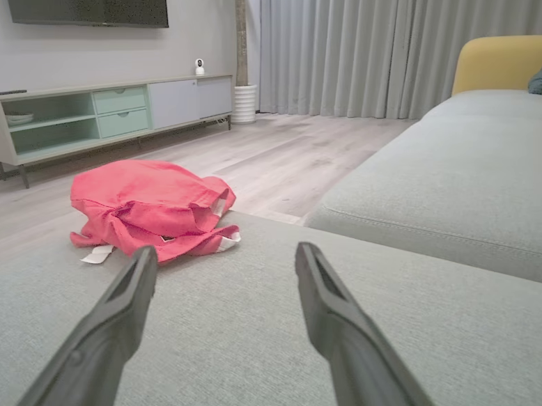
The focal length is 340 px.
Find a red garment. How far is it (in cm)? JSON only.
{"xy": [145, 200], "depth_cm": 41.7}
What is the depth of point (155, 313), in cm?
30.8
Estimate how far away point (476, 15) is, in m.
2.78
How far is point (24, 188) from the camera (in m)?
1.99
